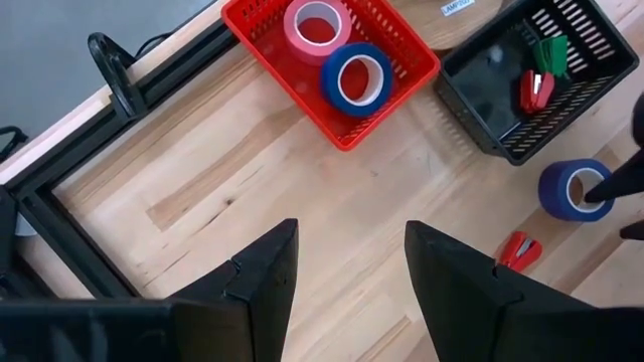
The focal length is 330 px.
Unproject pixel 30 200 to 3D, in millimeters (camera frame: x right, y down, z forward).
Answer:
(-254, 14, 279)

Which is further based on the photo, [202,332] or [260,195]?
[260,195]

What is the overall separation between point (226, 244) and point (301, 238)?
0.07 meters

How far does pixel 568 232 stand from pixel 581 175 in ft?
0.20

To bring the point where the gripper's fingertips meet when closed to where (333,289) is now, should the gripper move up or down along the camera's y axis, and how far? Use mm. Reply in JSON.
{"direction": "down", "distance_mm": 81}

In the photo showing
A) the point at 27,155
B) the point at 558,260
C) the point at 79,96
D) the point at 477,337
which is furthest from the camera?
the point at 79,96

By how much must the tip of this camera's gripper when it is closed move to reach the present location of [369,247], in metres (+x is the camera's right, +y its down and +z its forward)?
(0.034, 0.043, 0.205)

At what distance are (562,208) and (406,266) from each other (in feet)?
0.53

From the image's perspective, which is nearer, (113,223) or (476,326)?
(476,326)

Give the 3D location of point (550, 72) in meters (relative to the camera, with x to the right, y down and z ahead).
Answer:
(0.227, -0.112, 0.323)

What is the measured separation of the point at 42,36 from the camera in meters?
1.10

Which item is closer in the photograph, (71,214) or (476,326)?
(476,326)

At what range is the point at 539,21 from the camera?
0.33 meters

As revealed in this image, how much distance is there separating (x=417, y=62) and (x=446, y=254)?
24.8 centimetres

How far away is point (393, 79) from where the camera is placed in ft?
1.05

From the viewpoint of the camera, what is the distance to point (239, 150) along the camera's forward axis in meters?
0.31

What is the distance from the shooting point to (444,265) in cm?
7.9

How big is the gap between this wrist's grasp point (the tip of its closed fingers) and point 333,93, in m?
0.20

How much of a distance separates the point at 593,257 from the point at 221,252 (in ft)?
1.23

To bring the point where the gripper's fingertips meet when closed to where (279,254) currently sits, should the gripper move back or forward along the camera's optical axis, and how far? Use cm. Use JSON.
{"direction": "back", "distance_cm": 3.1}

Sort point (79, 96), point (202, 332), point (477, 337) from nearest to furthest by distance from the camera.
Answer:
point (202, 332) → point (477, 337) → point (79, 96)

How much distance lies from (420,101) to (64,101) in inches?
49.52

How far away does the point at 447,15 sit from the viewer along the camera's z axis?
11.74 inches

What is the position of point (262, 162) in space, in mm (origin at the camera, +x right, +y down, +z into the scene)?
(-59, -21, 311)

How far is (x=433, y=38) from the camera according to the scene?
295 mm

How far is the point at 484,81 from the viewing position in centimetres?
33.0

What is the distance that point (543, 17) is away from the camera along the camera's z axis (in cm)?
32.1
